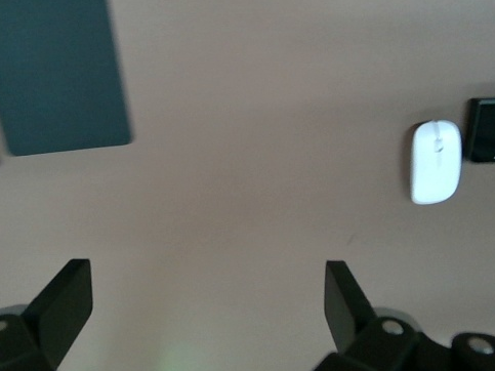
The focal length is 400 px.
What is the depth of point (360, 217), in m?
0.538
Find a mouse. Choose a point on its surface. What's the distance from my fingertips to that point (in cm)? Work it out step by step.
Where the fingertips would meet: at (207, 281), depth ≈ 16.4 cm
Mouse: at (438, 137), depth ≈ 48.4 cm
Ahead = object depth - fingertip depth = 48.4 - 16.4 = 32.0 cm
Right of the fingertips ≈ 26.2 cm
Down from the fingertips ≈ -5.4 cm
Distance = √(ahead² + right² + down²) = √(32.0² + 26.2² + (-5.4)²) = 41.7 cm
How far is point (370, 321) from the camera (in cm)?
11.2
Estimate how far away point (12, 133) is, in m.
0.485
